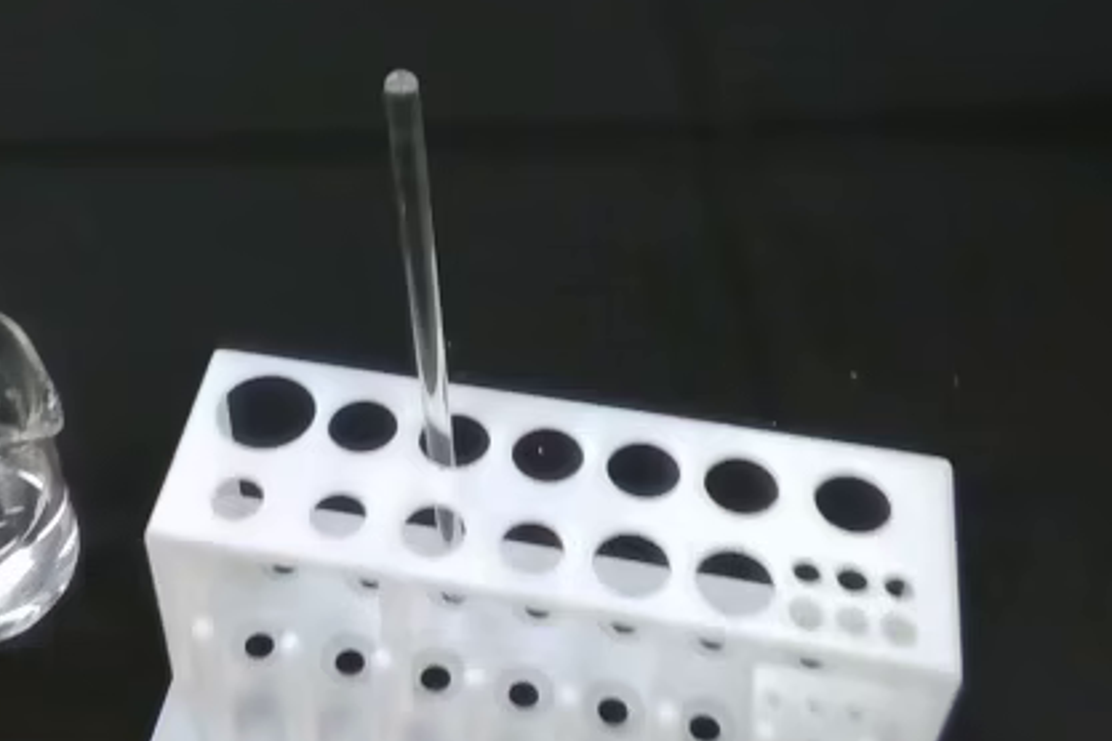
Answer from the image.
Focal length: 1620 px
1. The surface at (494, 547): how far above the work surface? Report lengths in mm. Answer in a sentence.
Measured up from the work surface, the surface at (494, 547) is at 89 millimeters.
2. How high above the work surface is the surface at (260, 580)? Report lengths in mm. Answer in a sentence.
Relative to the work surface, the height of the surface at (260, 580) is 70 millimeters.
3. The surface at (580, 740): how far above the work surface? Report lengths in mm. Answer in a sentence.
Measured up from the work surface, the surface at (580, 740) is at 35 millimeters.
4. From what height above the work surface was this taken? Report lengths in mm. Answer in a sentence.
The camera is 486 millimeters above the work surface.
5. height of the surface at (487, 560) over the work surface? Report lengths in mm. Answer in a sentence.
The surface at (487, 560) is 89 millimeters above the work surface.
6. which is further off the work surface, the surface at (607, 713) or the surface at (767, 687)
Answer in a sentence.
The one that's higher is the surface at (767, 687).
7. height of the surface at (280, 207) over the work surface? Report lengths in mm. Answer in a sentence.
Relative to the work surface, the height of the surface at (280, 207) is 0 millimeters.
